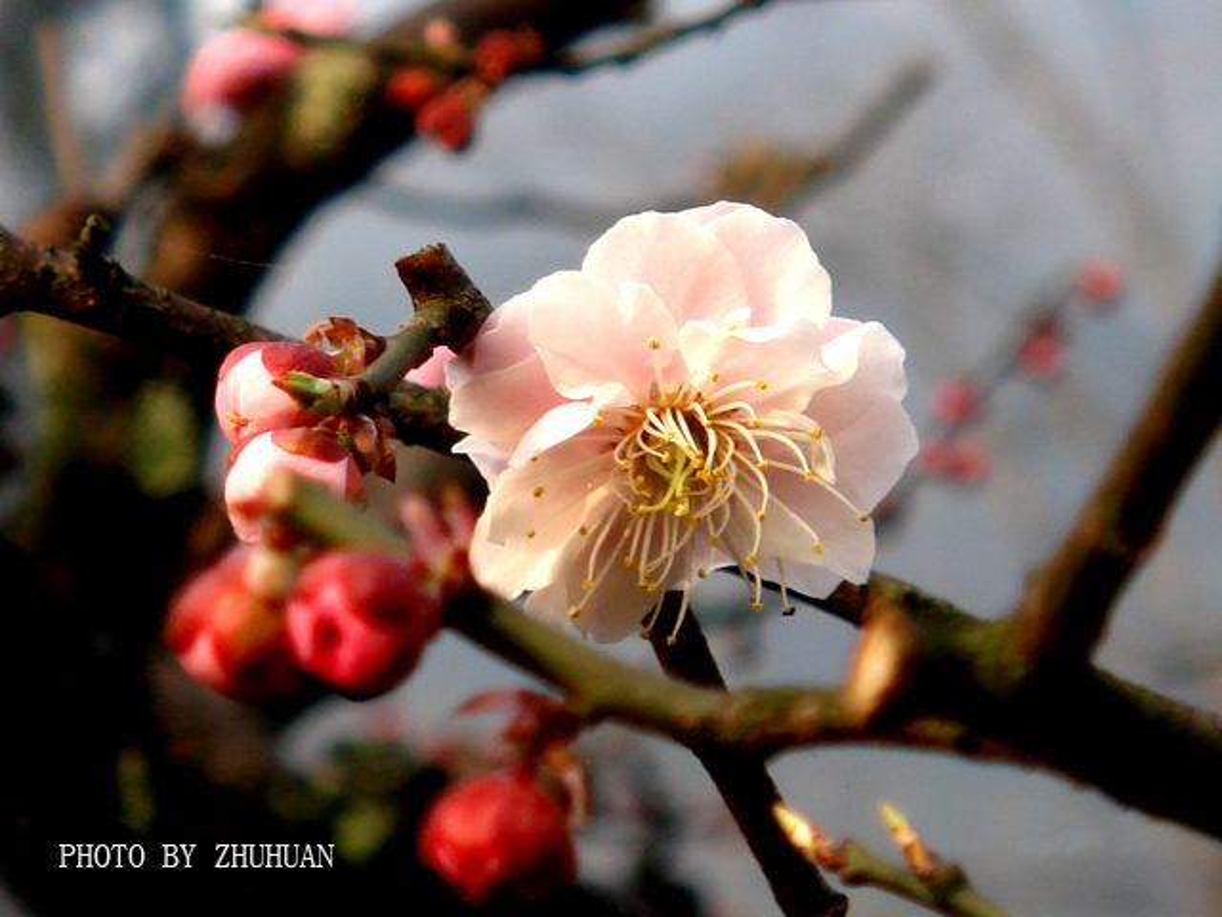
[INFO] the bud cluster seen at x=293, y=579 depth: 6.3 cm
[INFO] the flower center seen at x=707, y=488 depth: 8.6 cm
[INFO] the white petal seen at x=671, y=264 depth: 8.2 cm
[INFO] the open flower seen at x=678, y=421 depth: 8.7 cm
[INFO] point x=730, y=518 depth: 8.7 cm
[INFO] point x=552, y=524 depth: 8.2 cm
